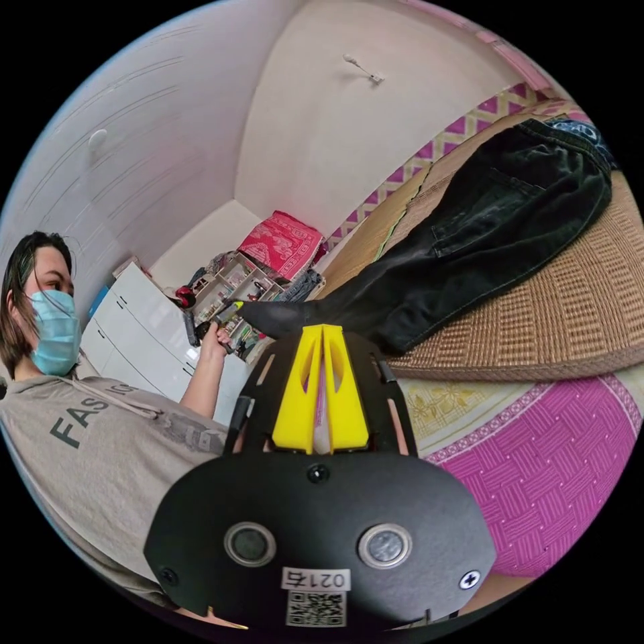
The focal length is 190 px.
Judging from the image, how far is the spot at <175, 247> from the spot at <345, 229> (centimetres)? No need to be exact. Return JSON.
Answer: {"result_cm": 343}
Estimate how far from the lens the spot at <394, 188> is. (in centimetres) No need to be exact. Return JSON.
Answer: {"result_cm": 205}
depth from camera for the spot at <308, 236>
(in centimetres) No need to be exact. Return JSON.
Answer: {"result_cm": 349}
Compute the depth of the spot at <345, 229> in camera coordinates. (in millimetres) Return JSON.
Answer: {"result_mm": 3110}
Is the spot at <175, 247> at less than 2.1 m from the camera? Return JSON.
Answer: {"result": false}
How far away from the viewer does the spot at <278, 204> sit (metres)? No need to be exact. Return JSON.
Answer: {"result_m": 3.37}
